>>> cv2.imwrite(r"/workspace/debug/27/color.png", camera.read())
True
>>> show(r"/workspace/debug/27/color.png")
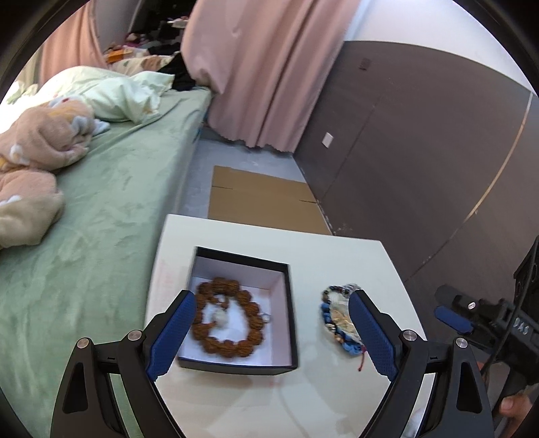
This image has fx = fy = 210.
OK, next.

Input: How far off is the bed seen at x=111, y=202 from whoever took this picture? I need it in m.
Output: From the look of it, the bed seen at x=111, y=202 is 0.268 m from the camera.
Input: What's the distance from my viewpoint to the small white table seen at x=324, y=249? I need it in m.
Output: The small white table seen at x=324, y=249 is at a depth of 0.361 m.
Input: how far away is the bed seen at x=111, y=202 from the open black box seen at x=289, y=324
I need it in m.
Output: The distance of the open black box seen at x=289, y=324 from the bed seen at x=111, y=202 is about 0.327 m.
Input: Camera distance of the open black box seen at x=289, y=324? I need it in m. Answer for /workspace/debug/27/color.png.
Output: In camera coordinates, the open black box seen at x=289, y=324 has a depth of 0.188 m.
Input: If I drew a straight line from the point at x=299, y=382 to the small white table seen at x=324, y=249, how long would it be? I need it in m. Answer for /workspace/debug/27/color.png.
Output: The distance separating the point at x=299, y=382 and the small white table seen at x=324, y=249 is roughly 0.230 m.
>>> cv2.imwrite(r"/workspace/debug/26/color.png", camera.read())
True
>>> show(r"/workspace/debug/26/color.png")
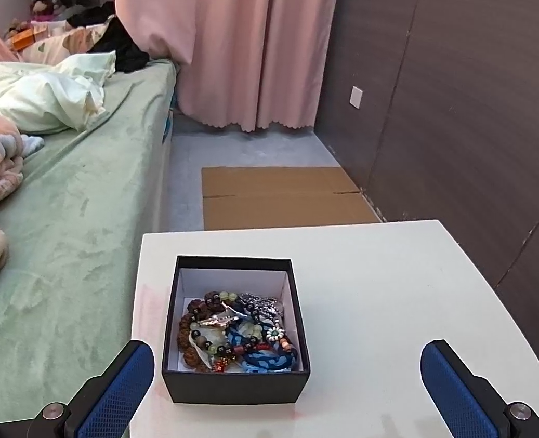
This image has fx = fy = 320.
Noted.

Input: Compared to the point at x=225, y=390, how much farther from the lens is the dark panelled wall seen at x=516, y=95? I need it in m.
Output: Measured from the camera, the dark panelled wall seen at x=516, y=95 sits behind the point at x=225, y=390 by 0.366 m.
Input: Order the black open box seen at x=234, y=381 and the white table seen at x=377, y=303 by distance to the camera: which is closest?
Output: Depth-wise, of the black open box seen at x=234, y=381 and the white table seen at x=377, y=303, the nearer is the black open box.
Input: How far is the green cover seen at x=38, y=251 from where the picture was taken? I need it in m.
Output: The camera is separated from the green cover seen at x=38, y=251 by 0.337 m.
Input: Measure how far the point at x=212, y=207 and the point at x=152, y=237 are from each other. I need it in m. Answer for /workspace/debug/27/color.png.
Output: The real-world distance between the point at x=212, y=207 and the point at x=152, y=237 is approximately 0.762 m.
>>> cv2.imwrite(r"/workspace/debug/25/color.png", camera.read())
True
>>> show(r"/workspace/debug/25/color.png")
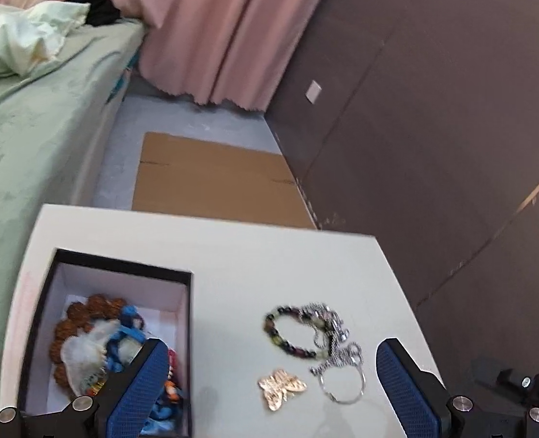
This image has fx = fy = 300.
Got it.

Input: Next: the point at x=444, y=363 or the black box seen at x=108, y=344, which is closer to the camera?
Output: Of the two, the point at x=444, y=363 and the black box seen at x=108, y=344, the one nearest the camera is the black box seen at x=108, y=344.
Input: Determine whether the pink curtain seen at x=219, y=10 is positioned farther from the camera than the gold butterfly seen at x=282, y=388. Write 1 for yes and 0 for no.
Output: 1
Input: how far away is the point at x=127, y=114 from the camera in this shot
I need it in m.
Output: From the viewpoint of this photo, the point at x=127, y=114 is 1.292 m away.
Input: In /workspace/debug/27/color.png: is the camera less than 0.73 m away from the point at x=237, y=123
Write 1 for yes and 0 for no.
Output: 0
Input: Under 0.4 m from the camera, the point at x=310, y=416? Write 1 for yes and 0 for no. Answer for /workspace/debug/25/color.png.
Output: 1
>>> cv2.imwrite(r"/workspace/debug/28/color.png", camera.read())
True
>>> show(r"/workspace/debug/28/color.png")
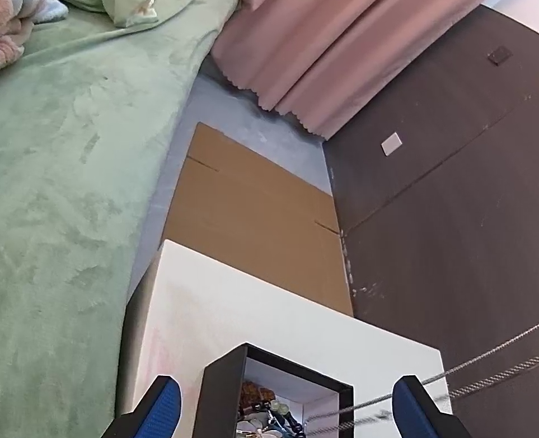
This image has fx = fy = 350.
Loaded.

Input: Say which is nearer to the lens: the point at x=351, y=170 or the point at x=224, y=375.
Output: Between the point at x=351, y=170 and the point at x=224, y=375, the one more in the foreground is the point at x=224, y=375.
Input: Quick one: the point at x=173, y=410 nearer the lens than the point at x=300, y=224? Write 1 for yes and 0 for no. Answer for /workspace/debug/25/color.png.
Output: 1
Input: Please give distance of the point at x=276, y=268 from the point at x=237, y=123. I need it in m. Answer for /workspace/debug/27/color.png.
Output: The segment joining the point at x=276, y=268 and the point at x=237, y=123 has a length of 1.505 m.
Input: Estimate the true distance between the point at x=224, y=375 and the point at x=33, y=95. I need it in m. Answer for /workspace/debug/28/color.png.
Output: The straight-line distance between the point at x=224, y=375 and the point at x=33, y=95 is 0.351 m.
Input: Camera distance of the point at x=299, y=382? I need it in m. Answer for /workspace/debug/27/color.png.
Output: From where the picture was taken, the point at x=299, y=382 is about 0.191 m away.
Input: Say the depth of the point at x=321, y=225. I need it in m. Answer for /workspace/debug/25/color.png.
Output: Seen from the camera, the point at x=321, y=225 lies at a depth of 1.147 m.
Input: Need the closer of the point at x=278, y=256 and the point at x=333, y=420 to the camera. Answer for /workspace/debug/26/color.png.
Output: Of the point at x=333, y=420 and the point at x=278, y=256, the one nearer the lens is the point at x=333, y=420.
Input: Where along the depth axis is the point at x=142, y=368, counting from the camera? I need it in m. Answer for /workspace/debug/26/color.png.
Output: The estimated depth of the point at x=142, y=368 from the camera is 0.091 m.
